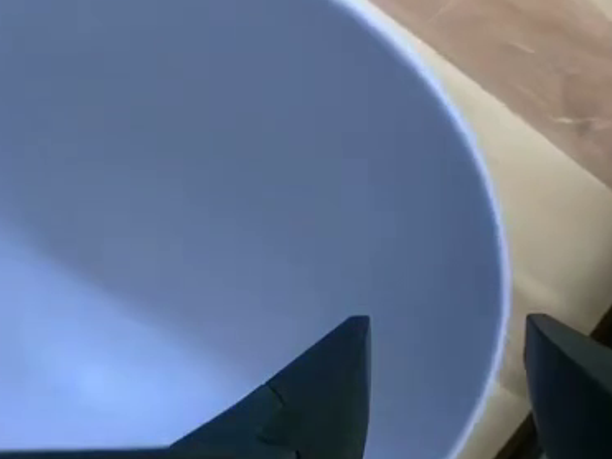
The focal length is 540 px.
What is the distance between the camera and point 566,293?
189 millimetres

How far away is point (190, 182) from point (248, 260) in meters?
0.03

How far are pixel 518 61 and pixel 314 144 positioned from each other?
7.2 centimetres

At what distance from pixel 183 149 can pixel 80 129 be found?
30mm

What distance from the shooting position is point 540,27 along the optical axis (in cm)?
16.4

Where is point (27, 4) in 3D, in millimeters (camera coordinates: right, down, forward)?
(-74, -61, 161)

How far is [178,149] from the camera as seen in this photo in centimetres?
17.6

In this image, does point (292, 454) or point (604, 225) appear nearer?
point (292, 454)

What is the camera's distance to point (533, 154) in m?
0.17

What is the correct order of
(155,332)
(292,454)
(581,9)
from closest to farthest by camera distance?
(292,454), (581,9), (155,332)

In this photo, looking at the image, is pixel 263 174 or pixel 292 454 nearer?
pixel 292 454

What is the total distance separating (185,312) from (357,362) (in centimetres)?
12.0

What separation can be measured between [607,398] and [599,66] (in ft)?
0.46

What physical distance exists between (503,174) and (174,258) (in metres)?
0.12

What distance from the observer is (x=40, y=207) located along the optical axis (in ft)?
0.60

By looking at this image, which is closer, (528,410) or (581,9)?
(581,9)

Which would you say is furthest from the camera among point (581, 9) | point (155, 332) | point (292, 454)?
point (155, 332)

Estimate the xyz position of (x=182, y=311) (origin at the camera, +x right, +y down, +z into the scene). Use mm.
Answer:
(-41, 28, 193)

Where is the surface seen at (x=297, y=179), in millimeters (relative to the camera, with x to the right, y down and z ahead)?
(-2, -16, 175)

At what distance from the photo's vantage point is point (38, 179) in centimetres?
18.0

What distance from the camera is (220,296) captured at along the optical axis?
19.0 centimetres

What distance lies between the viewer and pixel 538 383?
3.55 inches

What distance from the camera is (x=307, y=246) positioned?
18.2 cm
